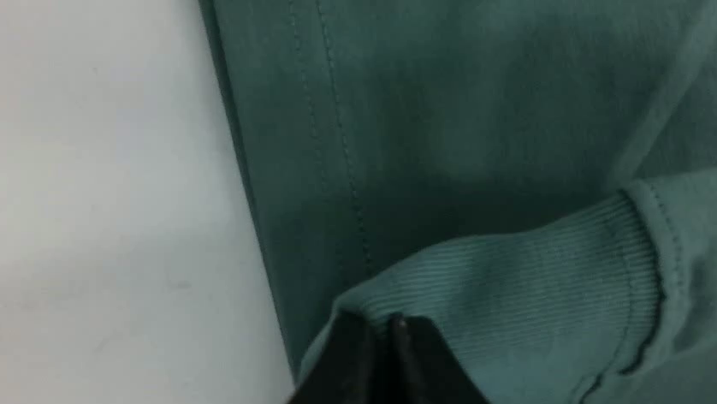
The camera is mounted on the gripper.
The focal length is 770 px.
Tell me the distance from the camera to the spot at pixel (394,213). [millimetres]
=> ~177 mm
Does the spot at pixel (206,343) sit beyond the 100 mm mark from the camera?
=> Yes
Could you tell me how far apart the spot at pixel (495,43) and the spot at pixel (394,62) really are (millimetres)?
=> ~24 mm
Guess how far the spot at pixel (318,222) is from the lens. [millimetres]
=> ~174 mm
The spot at pixel (205,74) is how far from the camera (millimetres)?
=> ~166 mm
What is the true 3D distance from the spot at pixel (394,213) to the spot at pixel (318,222) (millimetres)?
=> ~18 mm
